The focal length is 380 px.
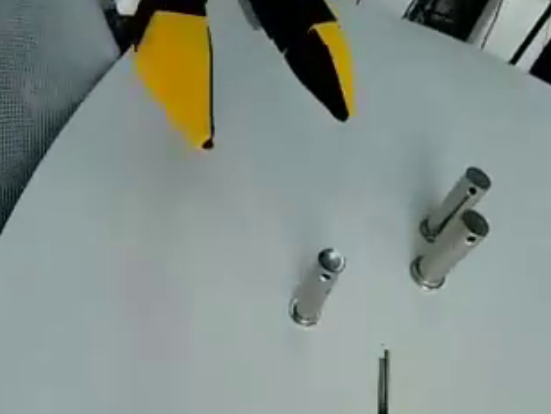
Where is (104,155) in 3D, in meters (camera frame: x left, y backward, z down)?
(0.134, -0.273, -0.043)

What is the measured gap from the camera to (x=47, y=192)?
0.806ft

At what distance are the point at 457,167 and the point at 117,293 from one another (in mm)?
302

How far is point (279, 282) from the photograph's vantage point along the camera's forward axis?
0.230 metres

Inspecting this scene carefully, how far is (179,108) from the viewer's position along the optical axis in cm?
12.2

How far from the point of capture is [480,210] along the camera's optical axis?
296 millimetres

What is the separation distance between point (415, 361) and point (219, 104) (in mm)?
257

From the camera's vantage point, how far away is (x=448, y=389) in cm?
19.7

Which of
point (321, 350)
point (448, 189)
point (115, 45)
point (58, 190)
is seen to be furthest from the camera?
point (115, 45)

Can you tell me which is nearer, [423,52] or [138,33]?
[138,33]

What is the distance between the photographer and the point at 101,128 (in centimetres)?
29.0

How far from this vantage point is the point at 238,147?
29.4cm

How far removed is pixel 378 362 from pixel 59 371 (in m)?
0.189

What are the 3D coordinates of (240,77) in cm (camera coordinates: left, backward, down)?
(3.8, -35.2, -12.4)

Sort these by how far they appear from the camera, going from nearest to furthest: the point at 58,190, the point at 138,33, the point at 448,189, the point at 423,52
the point at 138,33
the point at 58,190
the point at 448,189
the point at 423,52

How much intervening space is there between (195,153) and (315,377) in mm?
182

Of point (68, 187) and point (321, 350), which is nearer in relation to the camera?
point (321, 350)

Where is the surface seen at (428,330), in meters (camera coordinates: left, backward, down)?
(-0.097, -0.221, 0.080)

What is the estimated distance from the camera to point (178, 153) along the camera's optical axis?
0.282 metres

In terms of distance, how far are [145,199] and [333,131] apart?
0.167 meters

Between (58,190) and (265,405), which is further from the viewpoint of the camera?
(58,190)

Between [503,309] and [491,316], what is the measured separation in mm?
16

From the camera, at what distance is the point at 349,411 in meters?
0.185
